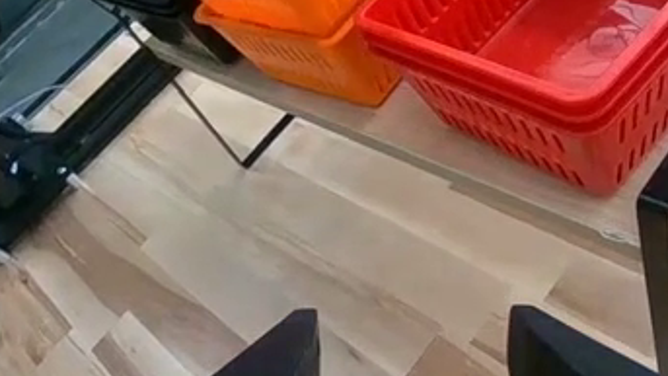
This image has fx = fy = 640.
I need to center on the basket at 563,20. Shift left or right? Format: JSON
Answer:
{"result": "right"}
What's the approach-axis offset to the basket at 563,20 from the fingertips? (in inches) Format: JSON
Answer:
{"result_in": 8.2}
